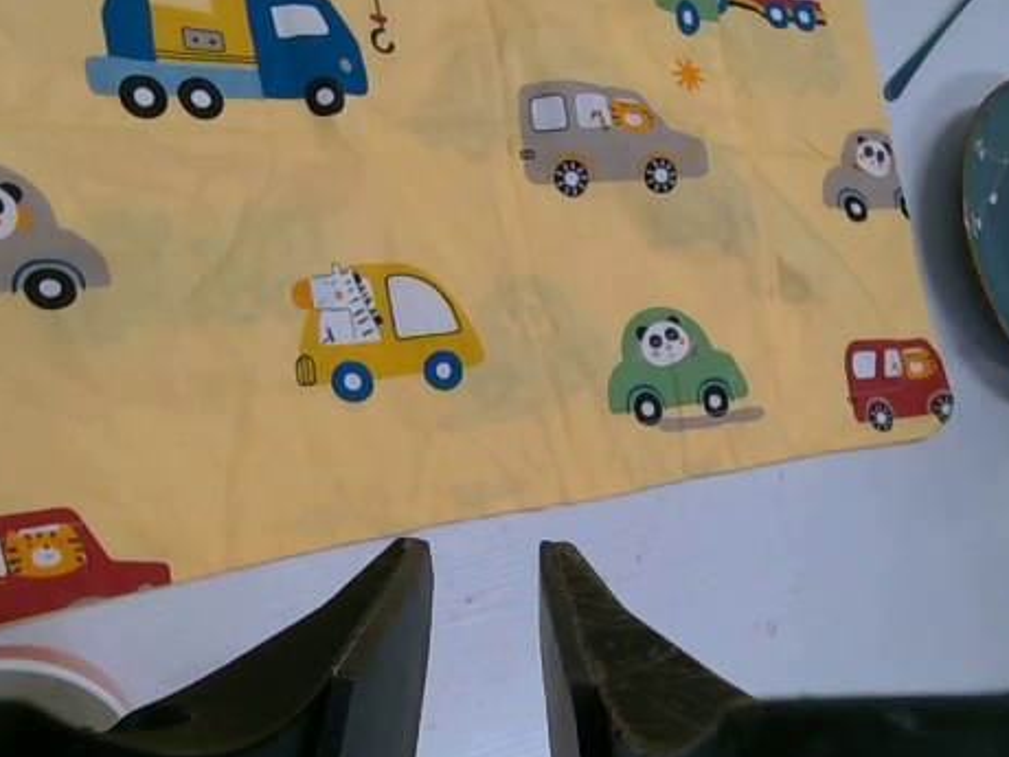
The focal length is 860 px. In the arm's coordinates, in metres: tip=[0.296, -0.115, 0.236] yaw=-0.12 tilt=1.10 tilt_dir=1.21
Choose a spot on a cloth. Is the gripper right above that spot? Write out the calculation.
Cloth: at (240, 242)
Where the gripper would land: (270, 582)
Gap right in the image ≈ -0.019 m
Gap up in the image ≈ 0.141 m
Image right, in the arm's axes = (cos(yaw), sin(yaw)) = (cos(-0.12), sin(-0.12)) = (0.993, -0.120)
Image up, in the arm's axes = (-sin(yaw), cos(yaw)) = (0.120, 0.993)
Move = gap right · image right + gap up · image up = -0.019 · (0.993, -0.120) + 0.141 · (0.120, 0.993) = (-0.002, 0.142) m
New position = tip + move = (0.296, -0.115) + (-0.002, 0.142) = (0.294, 0.027) m
Distance to move = √((-0.002)² + 0.142²) = 0.142 m
Lined up (within 0.02 m)? 0.142 ≥ 0.02, so no
